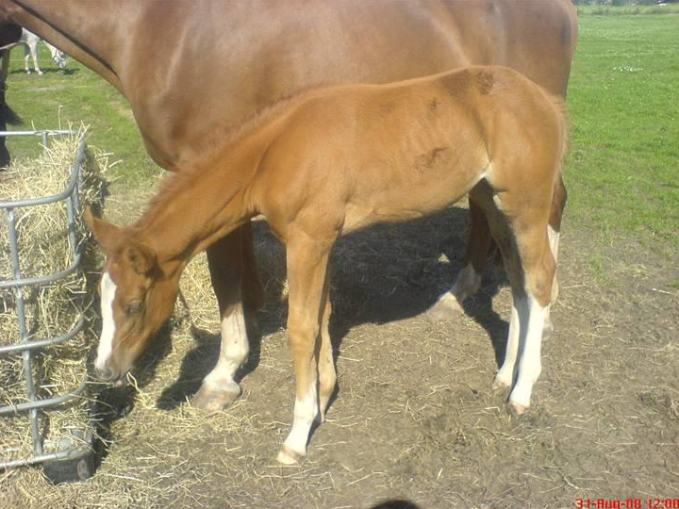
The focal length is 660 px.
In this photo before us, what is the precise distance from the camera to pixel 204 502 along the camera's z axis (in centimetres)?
277

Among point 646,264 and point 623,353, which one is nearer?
point 623,353

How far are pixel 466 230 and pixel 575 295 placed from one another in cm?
150

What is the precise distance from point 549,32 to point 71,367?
335 cm

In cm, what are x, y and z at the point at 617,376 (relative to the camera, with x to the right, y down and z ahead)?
(151, 66, 360)

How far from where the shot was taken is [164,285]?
2.76 metres

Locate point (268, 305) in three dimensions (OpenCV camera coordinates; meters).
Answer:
(-0.49, 0.36, 4.60)

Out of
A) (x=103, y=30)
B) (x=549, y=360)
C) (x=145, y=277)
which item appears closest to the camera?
(x=145, y=277)

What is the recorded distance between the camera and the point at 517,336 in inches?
139

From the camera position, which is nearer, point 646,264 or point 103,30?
point 103,30

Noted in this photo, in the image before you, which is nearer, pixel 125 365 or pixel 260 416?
pixel 125 365

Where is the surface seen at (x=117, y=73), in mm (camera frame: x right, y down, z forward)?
(-1118, -909, 3345)

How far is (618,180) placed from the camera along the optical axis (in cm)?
717

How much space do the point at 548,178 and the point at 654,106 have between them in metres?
9.94

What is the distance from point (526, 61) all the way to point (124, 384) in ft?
9.88

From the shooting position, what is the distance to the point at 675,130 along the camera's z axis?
9.74 metres

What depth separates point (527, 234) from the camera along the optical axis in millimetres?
3194

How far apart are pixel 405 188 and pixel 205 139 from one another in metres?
1.03

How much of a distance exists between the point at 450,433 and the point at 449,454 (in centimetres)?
17

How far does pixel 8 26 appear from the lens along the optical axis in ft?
11.5

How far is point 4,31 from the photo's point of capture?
3.51 m

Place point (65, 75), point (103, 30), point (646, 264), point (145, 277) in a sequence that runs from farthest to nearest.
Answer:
point (65, 75) > point (646, 264) > point (103, 30) > point (145, 277)

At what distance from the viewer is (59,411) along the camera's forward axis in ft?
9.39
